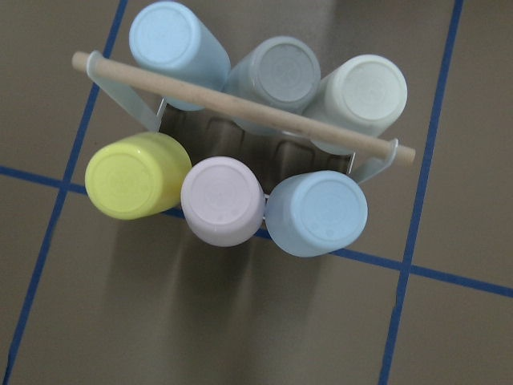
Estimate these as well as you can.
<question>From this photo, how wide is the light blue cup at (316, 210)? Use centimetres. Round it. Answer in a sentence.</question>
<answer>To grasp the light blue cup at (316, 210), the gripper must open about 6 centimetres.</answer>
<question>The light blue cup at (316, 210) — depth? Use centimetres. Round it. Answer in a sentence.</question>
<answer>From where the picture was taken, the light blue cup at (316, 210) is about 26 centimetres away.</answer>
